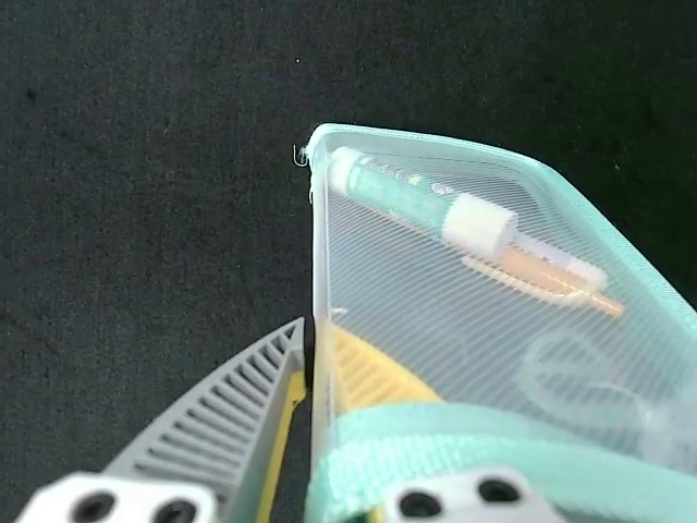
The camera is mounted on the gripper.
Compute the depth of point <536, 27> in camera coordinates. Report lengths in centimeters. It's roughly 24.0 cm from the lens.
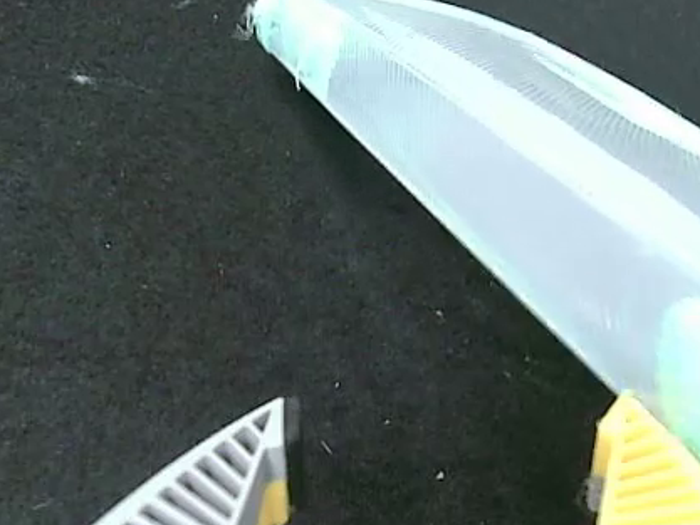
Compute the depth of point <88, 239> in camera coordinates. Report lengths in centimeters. It's roughly 21.2 cm from the lens.
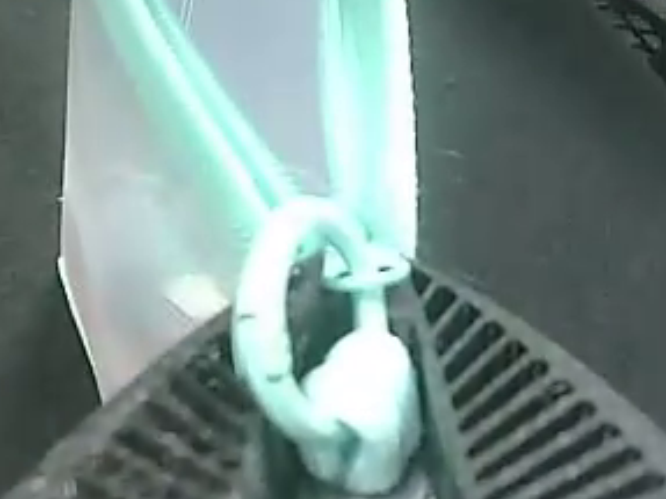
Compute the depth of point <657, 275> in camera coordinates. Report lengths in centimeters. It's roughly 44.7 cm from the lens.
